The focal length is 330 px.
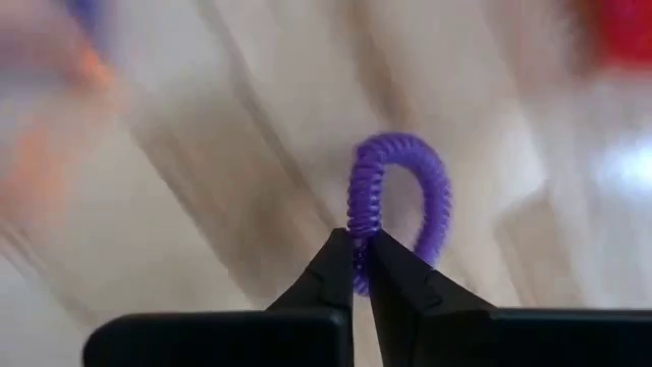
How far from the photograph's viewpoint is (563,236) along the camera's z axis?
147mm

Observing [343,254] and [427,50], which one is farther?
[427,50]

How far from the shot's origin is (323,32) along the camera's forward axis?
4.34 inches

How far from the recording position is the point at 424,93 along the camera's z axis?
4.77 inches

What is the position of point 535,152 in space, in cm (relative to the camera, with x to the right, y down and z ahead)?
(8.4, -1.3, 13.6)

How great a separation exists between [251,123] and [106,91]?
44 millimetres

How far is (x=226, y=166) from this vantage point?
112 millimetres

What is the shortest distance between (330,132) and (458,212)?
0.06m

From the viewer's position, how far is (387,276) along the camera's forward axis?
73 millimetres

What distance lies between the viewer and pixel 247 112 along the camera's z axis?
110mm

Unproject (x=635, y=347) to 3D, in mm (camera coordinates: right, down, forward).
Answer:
(33, 18, 36)

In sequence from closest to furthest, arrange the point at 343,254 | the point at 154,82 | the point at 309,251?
the point at 343,254
the point at 154,82
the point at 309,251

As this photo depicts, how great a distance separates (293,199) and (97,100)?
0.07 metres

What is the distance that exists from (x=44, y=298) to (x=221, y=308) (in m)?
0.06

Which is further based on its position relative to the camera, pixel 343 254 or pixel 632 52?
pixel 632 52

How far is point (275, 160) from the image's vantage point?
0.378 feet

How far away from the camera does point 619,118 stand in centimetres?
14.1

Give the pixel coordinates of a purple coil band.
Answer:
[398,193]
